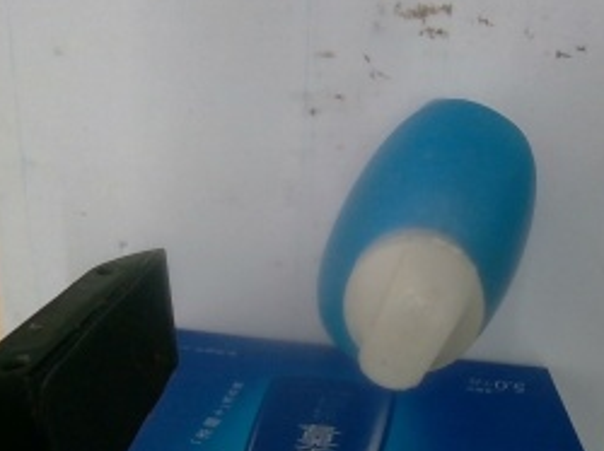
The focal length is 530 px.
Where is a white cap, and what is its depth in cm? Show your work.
Position in the image: (411, 300)
Edges: (348, 329), (479, 286)
Span in pixels = √((479 − 348)² + (329 − 286)²) = 138 px
True span ≈ 3.2 cm
Depth = focal length × true span ÷ span in pixels = 530 × 3.2 ÷ 138 = 12.3 cm
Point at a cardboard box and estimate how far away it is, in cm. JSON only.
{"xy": [276, 444], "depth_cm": 23.0}
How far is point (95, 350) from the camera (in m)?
0.072
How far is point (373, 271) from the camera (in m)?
0.119
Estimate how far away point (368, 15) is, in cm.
28.2
